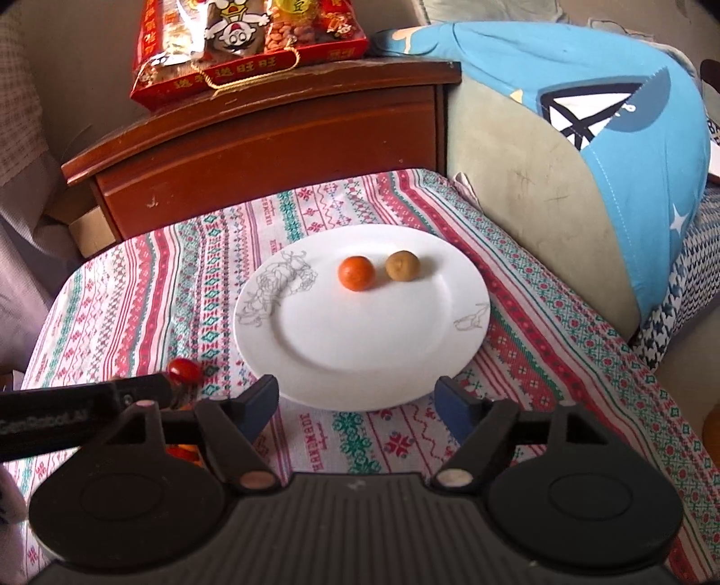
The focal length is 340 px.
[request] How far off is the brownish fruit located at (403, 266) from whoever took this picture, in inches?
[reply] about 11.0 in
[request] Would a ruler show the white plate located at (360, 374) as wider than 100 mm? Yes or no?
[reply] yes
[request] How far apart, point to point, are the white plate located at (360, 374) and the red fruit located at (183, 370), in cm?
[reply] about 13.4 cm
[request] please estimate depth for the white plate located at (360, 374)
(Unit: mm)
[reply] about 221 mm
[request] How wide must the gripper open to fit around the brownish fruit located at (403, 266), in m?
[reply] about 0.030 m
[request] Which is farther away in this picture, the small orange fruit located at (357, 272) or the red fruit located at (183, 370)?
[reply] the small orange fruit
